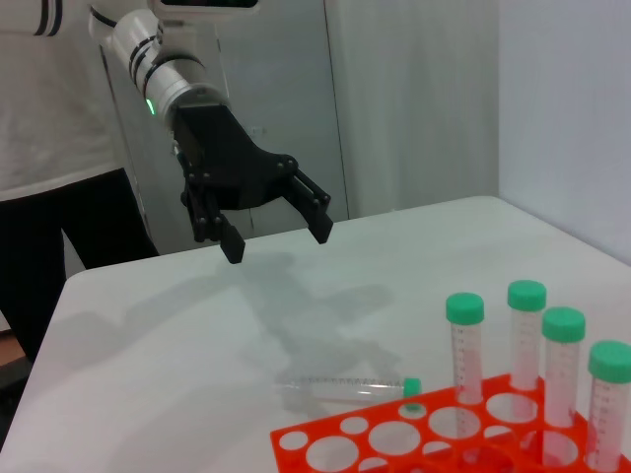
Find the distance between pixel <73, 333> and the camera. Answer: approximately 672 mm
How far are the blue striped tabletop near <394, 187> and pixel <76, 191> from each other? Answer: This photo doesn't show any blue striped tabletop.
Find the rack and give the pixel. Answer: <293, 439>
